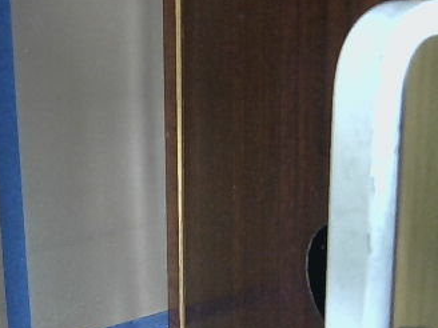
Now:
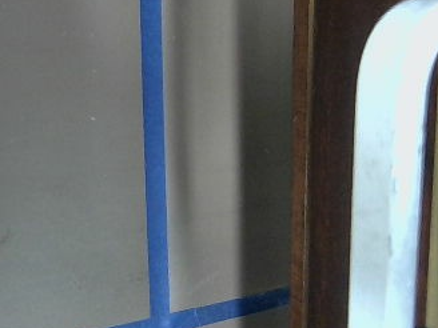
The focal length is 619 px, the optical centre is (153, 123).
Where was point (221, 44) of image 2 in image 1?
[81, 57]
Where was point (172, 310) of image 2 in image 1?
out of view
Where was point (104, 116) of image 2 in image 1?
out of view
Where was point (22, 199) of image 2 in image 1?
out of view
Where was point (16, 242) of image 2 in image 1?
out of view
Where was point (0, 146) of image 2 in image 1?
out of view
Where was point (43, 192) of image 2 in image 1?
out of view
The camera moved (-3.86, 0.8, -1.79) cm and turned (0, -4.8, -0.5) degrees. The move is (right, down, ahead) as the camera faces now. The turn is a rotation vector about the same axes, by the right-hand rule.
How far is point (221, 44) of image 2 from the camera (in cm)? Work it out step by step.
Same point in image 1: (81, 57)
Lens distortion: small
Corrected for the turn = (81, 57) rotated by (0, 4.8, 0.5) degrees = (134, 57)
Disparity in x = 134 − 221 = -87 px
Pixels from centre = 134 − 153 = -19 px
Depth = (focal length × move right − pixels from centre × move ahead) ÷ disparity = (619 × (-3.86) − (-19) × (-1.79)) ÷ (-87) = (-2389.34 − 34.01) ÷ (-87) = -2423.35 ÷ (-87) = 27.9 cm
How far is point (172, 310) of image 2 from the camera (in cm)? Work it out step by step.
Same point in image 1: out of view, so can't triangulate
Estimated depth ≈ 29.0 cm
